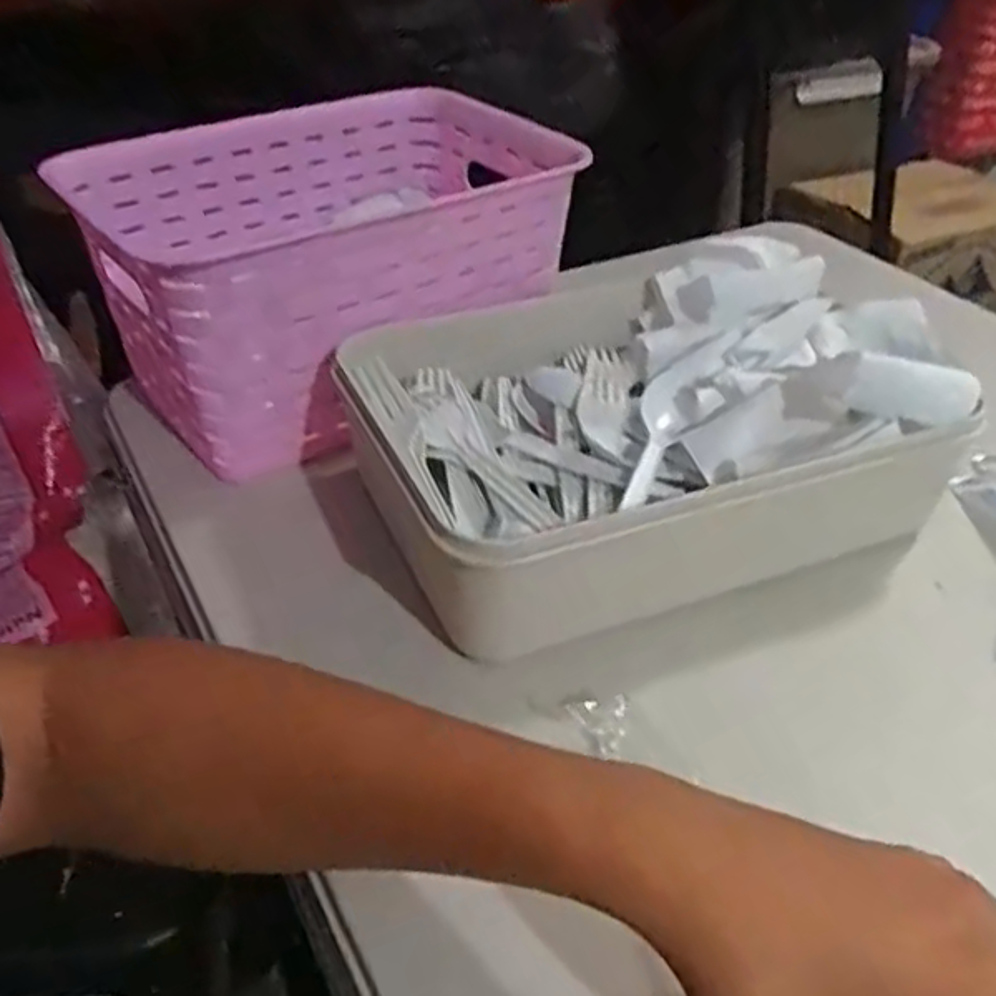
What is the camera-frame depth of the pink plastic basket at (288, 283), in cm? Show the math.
Opposite edges: (88, 256), (593, 157)
True size across the line of sight ≈ 31.2 cm
Size in the image = √((593 − 88)² + (256 − 157)²) = 515 px
Focal length ≈ 950 px
Distance = focal length × true size ÷ size in the image = 950 × 31.2 ÷ 515 = 57.6 cm
